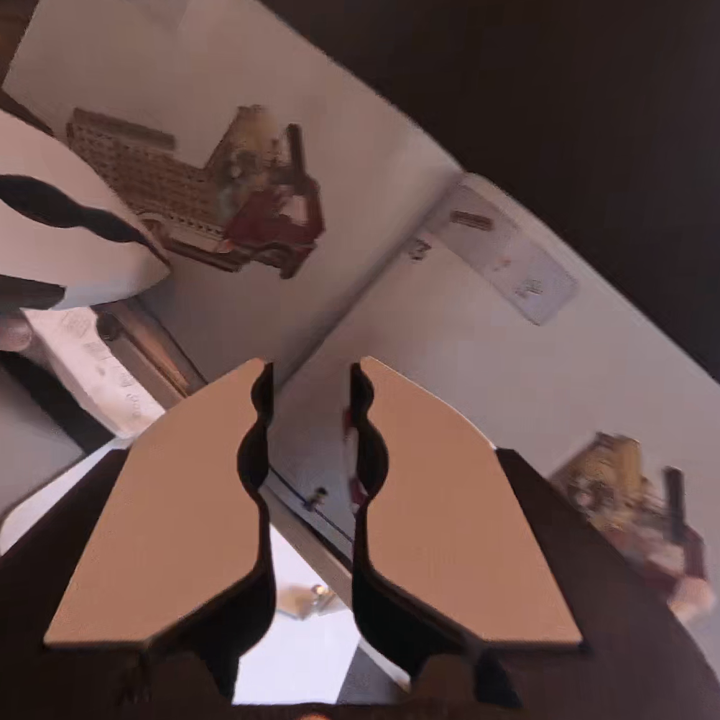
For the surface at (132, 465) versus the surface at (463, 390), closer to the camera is the surface at (132, 465).
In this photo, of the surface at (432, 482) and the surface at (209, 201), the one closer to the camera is the surface at (432, 482).
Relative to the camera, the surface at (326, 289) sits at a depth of 18.5 cm.
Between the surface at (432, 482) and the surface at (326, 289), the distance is 11.1 cm.
